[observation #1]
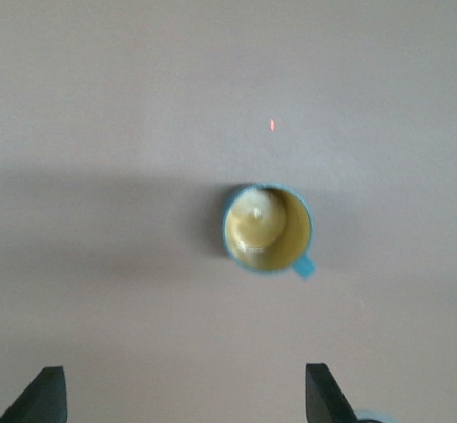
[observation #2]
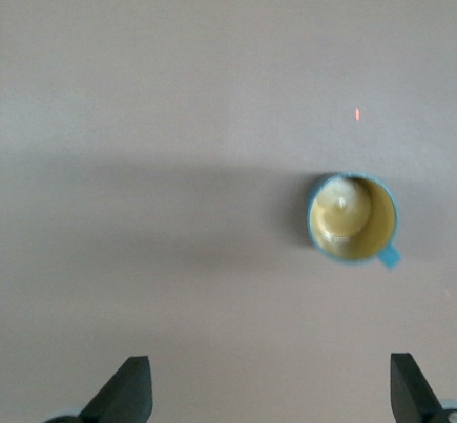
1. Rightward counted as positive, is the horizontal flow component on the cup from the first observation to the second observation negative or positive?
positive
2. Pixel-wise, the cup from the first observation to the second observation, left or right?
right
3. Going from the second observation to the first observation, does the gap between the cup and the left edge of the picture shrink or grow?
shrink
